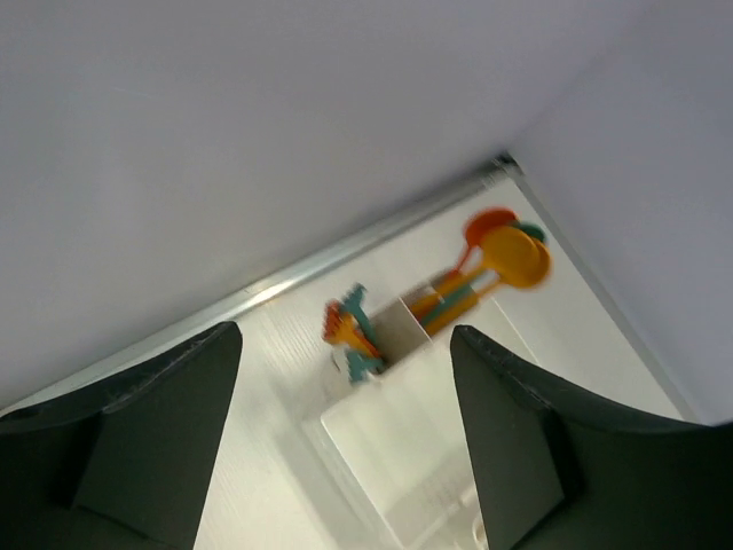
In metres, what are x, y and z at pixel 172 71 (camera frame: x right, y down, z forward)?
(-0.080, -0.089, 0.187)

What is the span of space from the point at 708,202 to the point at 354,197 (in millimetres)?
373

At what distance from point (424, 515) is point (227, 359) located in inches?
14.73

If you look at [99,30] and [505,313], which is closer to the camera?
[99,30]

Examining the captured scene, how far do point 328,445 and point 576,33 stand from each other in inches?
17.33

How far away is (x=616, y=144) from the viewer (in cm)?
51.6

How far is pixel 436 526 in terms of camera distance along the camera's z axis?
1.428ft

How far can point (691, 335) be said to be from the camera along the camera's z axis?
54.6cm

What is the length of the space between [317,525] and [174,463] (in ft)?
1.162

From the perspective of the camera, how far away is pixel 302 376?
1.471ft

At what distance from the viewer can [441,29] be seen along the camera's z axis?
272 millimetres

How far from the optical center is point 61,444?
63 millimetres

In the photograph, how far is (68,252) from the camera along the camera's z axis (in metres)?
0.256

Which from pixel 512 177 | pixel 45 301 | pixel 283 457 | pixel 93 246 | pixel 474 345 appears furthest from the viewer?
pixel 512 177

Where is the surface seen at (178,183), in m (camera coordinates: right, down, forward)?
(-0.107, -0.057, 0.259)

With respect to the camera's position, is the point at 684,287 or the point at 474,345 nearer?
the point at 474,345

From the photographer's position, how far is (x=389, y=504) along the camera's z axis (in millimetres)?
428
